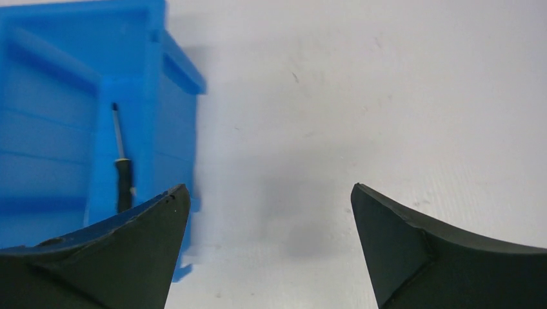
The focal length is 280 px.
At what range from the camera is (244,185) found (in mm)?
307

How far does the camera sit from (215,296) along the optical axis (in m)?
0.29

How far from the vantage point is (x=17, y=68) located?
243mm

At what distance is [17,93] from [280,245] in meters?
0.28

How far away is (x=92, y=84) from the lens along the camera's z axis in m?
0.32

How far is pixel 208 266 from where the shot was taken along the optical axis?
0.982 ft

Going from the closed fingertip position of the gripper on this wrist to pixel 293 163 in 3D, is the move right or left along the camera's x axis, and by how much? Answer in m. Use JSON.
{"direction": "right", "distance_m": 0.022}

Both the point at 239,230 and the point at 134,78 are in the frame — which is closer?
the point at 239,230

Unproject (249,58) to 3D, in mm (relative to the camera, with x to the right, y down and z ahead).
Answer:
(-28, -116, 328)

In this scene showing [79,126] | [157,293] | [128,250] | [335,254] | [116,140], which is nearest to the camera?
[128,250]

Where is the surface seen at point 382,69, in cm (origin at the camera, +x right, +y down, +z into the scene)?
(12.1, -9.8, 30.8)

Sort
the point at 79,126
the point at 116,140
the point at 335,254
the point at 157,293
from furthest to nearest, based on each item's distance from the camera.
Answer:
the point at 116,140 > the point at 79,126 > the point at 335,254 > the point at 157,293

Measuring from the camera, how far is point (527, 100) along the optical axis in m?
0.29

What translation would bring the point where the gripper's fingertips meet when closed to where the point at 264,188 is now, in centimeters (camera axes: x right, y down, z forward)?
(-0.9, 1.6, 15.5)

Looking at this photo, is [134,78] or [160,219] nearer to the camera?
[160,219]

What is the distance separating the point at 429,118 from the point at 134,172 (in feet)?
1.09

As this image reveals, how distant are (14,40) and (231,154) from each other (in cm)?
21.7

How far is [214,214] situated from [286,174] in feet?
0.30

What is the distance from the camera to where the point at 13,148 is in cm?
24.0

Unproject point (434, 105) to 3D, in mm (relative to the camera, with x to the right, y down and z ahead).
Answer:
(172, -55, 296)

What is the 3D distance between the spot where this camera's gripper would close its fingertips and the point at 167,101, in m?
0.15

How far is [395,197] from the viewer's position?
28.8 centimetres

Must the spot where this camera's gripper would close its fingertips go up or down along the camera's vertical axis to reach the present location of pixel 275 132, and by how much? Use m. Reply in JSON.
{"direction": "up", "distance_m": 0.046}

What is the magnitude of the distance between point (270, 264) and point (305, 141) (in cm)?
13.6

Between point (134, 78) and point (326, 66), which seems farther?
point (134, 78)

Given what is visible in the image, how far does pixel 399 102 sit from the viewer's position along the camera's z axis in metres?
0.30
